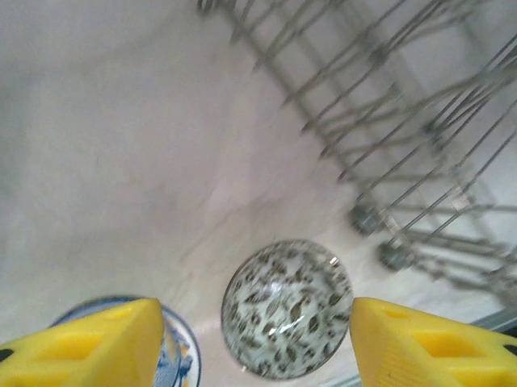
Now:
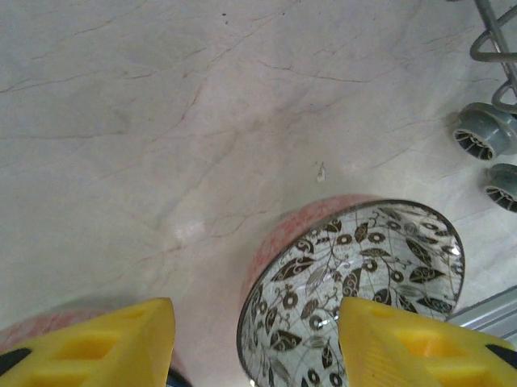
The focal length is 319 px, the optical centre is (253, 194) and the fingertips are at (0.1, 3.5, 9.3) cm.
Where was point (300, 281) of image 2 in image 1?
[263, 307]
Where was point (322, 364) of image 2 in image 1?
[274, 359]
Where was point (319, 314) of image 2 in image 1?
[274, 331]
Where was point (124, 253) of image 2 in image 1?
[159, 277]
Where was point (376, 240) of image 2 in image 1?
[309, 280]
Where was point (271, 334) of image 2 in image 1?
[242, 336]
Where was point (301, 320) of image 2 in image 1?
[262, 333]
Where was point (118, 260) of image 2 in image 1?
[155, 281]
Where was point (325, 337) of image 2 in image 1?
[277, 346]
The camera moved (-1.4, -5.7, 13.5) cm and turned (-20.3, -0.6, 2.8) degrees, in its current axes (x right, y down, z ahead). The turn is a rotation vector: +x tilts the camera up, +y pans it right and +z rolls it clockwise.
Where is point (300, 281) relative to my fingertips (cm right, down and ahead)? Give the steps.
In image 1: (263, 307)
Lens distortion: small
Without the rotation = (263, 307) rotated by (20.3, 0.6, -2.8) degrees = (268, 189)
Parallax in y = 189 − 281 = -92 px
Pixels from centre = 189 − 194 = -5 px
Depth = (focal length × move down − pixels from centre × move ahead) ÷ parallax = (319 × (-5.7) − (-5) × 13.5) ÷ (-92) = (-1818.3 − (-67.5)) ÷ (-92) = -1750.8 ÷ (-92) = 19.0 cm
Right of the camera = (x − centre x) × depth ÷ focal length = (300 − 253) × 19.0 ÷ 319 = 2.8 cm
Down from the camera = (y − centre y) × depth ÷ focal length = (281 − 194) × 19.0 ÷ 319 = 5.2 cm
From the fingertips = (right, down, depth) − fingertips = (2.8, 5.2, 19.0) − (0.1, 3.5, 9.3) = (2.7, 1.7, 9.7) cm
Between the fingers? no
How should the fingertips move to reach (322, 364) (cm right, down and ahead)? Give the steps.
In image 1: (274, 359)
Lens distortion: small
Without the rotation = (274, 359) rotated by (20.3, 0.6, -2.8) degrees = (280, 232)
Parallax in y = 232 − 364 = -132 px
Pixels from centre = 232 − 194 = 38 px
Depth = (focal length × move down − pixels from centre × move ahead) ÷ parallax = (319 × (-5.7) − 38 × 13.5) ÷ (-132) = (-1818.3 − 513) ÷ (-132) = -2331.3 ÷ (-132) = 17.7 cm
Right of the camera ≈ 3.9 cm
Down from the camera ≈ 9.6 cm
From the fingertips = (right, down, depth) − fingertips = (3.9, 9.6, 17.7) − (0.1, 3.5, 9.3) = (3.8, 6.1, 8.4) cm
Between the fingers? no
